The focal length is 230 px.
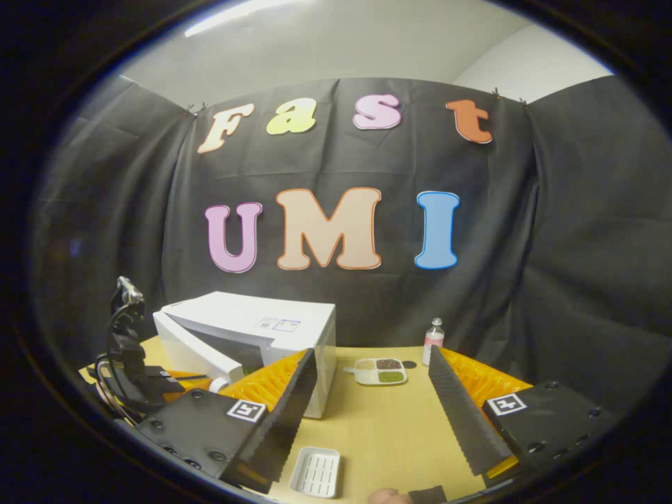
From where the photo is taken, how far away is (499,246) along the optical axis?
0.688 metres

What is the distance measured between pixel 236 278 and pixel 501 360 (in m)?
1.211

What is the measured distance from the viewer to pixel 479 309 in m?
0.732

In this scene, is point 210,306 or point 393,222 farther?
point 393,222

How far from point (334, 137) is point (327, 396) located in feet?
3.160

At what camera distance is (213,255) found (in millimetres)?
830

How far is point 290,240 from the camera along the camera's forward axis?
78.7 cm

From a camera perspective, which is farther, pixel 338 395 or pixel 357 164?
pixel 357 164

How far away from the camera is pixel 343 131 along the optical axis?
0.750 meters

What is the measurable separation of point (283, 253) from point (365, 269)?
0.302 m

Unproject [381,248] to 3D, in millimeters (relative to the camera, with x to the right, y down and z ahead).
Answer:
(156, -12, 753)

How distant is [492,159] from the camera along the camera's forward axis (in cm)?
67.5

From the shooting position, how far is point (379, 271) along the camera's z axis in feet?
2.489

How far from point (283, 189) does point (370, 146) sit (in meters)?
0.367

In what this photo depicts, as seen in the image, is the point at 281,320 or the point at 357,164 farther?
the point at 357,164

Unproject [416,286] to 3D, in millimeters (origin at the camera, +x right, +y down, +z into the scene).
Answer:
(285, 140, 750)

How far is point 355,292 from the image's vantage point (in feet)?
2.533

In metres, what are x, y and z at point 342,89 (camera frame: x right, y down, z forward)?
(-0.007, -0.816, 0.745)

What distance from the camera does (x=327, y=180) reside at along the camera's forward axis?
76.5 cm

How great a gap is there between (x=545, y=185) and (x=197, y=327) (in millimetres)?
1264

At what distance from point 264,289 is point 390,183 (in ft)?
2.074
